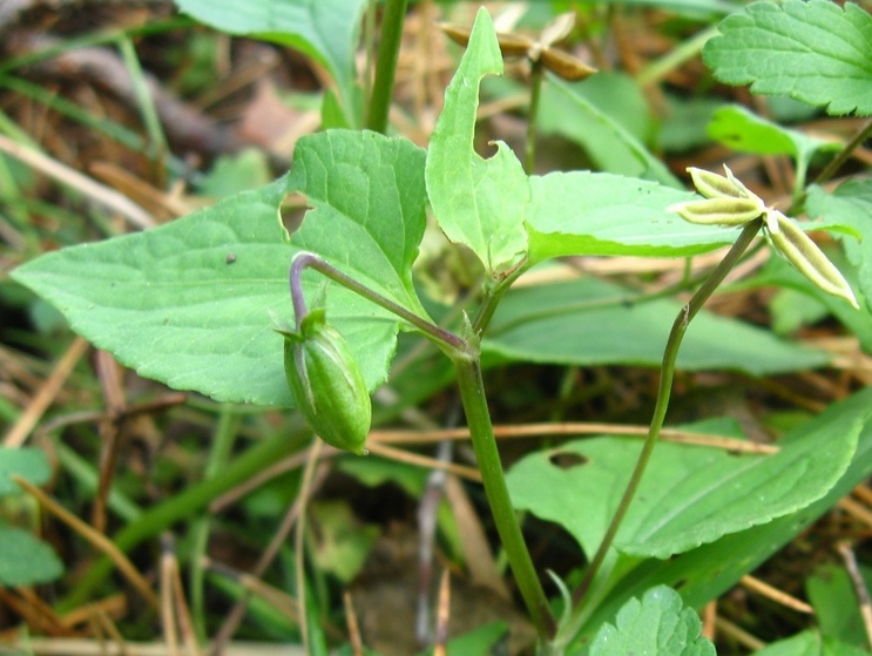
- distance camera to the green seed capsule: 10.4 centimetres
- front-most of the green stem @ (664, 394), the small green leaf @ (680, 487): the green stem
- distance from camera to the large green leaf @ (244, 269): 12.0 centimetres
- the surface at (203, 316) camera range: 11.8 centimetres
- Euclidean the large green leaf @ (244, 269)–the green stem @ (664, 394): 4.0 centimetres
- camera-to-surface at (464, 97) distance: 11.1 centimetres
